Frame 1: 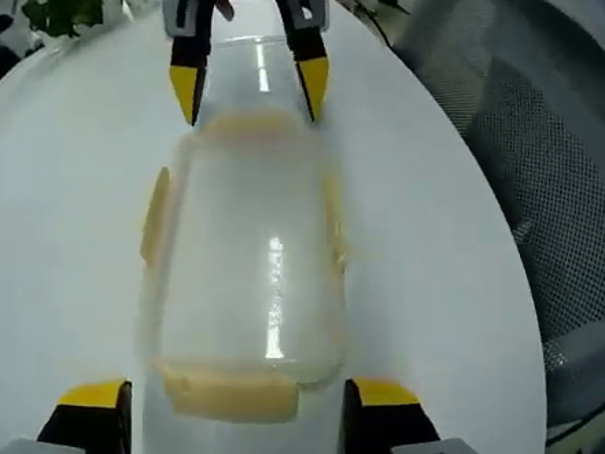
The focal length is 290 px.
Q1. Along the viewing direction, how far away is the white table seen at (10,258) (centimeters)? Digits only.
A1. 16.0

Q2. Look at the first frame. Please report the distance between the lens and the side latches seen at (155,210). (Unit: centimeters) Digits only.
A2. 18.2

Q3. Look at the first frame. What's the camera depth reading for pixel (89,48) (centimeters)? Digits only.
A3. 44.3

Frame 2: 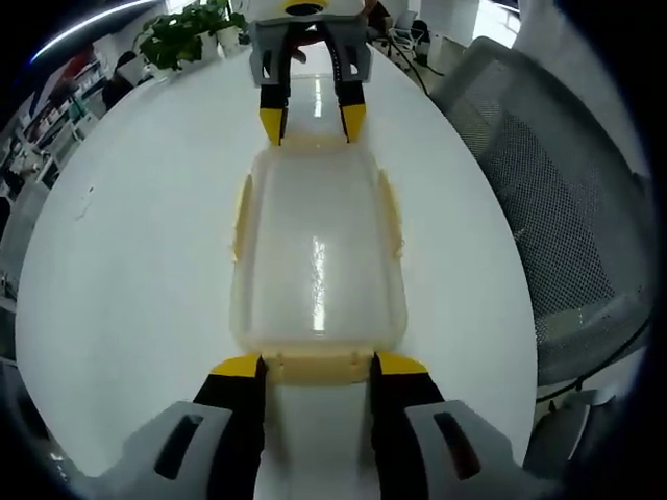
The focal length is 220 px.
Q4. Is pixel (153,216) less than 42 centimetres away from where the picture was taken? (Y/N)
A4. Y

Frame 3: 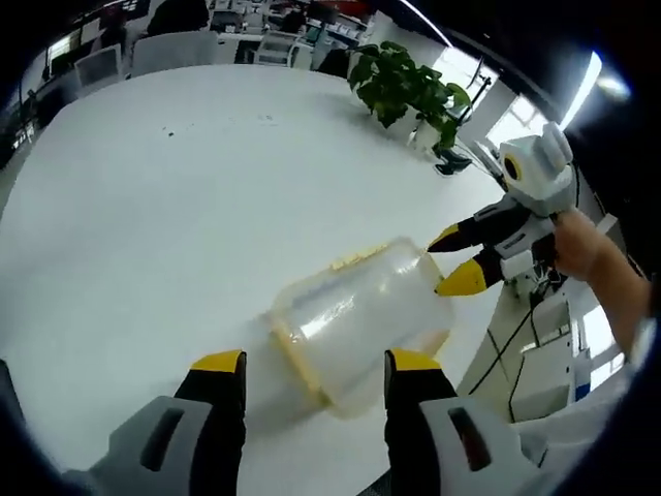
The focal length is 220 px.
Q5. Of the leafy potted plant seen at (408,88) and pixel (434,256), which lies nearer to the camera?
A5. pixel (434,256)

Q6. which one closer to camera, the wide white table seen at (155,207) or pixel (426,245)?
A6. wide white table seen at (155,207)

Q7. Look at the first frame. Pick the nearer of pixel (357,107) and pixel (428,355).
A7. pixel (428,355)

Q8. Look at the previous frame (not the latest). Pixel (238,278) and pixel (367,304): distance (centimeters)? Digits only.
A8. 8.6

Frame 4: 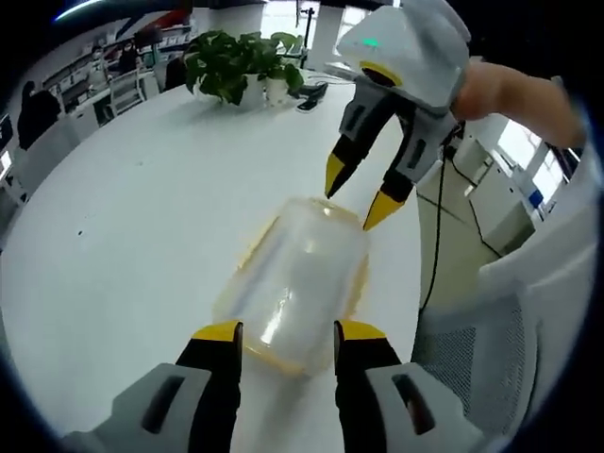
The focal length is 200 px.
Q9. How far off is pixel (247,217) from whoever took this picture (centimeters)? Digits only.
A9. 29.3

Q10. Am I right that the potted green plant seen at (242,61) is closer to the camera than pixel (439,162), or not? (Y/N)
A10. N

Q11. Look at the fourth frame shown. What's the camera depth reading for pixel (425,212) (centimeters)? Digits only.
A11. 162.6

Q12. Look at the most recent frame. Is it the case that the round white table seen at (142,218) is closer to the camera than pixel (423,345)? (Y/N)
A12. N

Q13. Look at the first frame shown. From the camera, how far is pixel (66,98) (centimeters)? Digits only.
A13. 30.7

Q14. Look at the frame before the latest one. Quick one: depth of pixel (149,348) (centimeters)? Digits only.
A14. 13.6

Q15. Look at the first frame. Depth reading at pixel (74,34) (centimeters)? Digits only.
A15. 47.7

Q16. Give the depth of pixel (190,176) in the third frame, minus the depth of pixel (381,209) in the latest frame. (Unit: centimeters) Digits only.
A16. 8.4

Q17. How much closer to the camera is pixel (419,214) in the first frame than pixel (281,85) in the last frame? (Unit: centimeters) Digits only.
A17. 32.1

